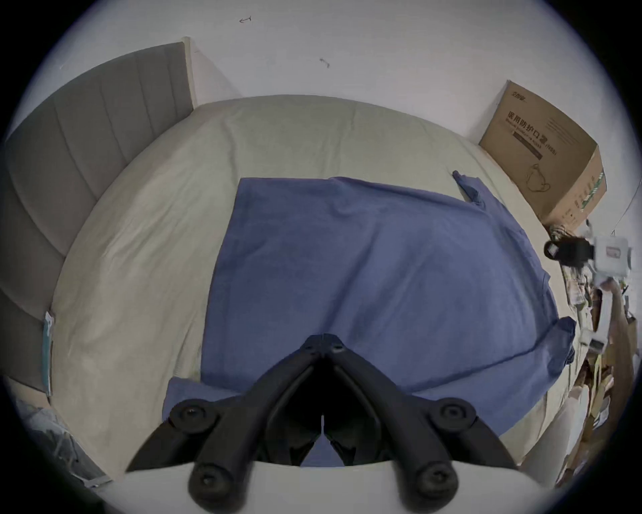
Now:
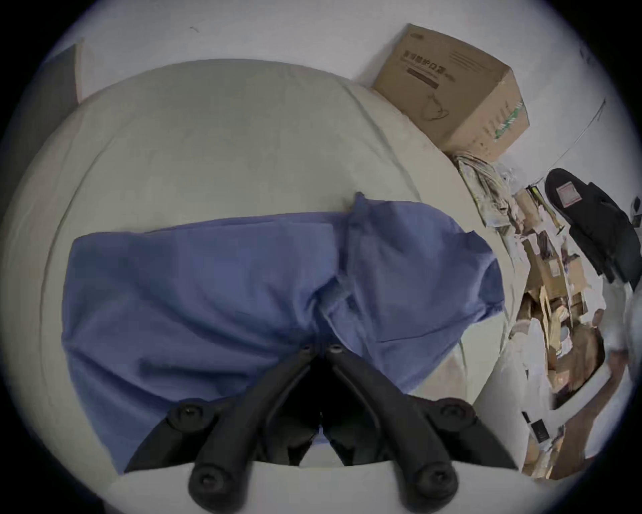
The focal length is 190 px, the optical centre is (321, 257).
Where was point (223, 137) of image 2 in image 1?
[451, 237]
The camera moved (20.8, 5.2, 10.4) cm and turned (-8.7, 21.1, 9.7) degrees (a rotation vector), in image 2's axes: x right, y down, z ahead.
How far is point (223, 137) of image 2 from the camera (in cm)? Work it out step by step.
Same point in image 1: (451, 237)
Lens distortion: too large to triangulate
Estimated depth ≈ 18.6 cm
